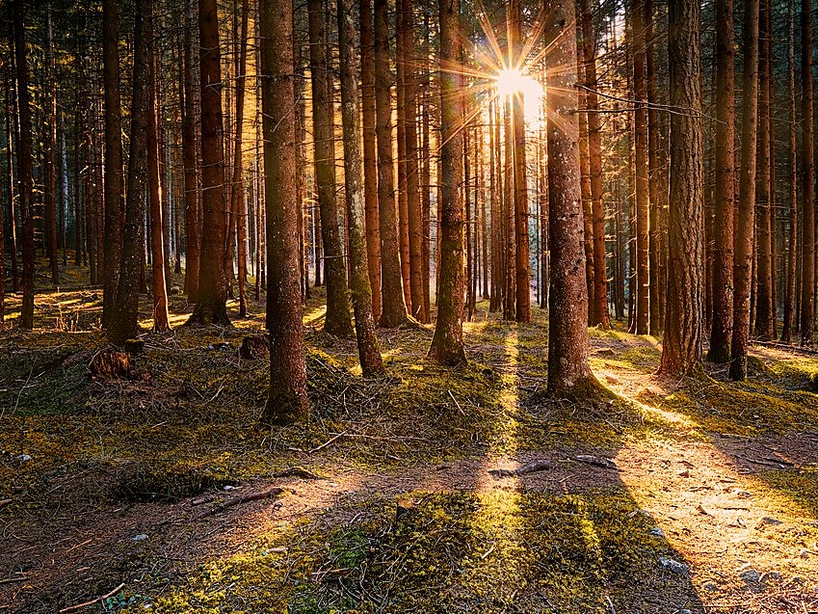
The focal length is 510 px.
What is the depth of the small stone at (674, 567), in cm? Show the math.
Endpoints: (658, 558), (688, 572)
True size ≈ 22.2 cm
Size in the image = √((688 − 658)² + (572 − 558)²) = 33 px
Depth = focal length × true size / size in the image = 510 × 22.2 / 33 = 343.1 cm
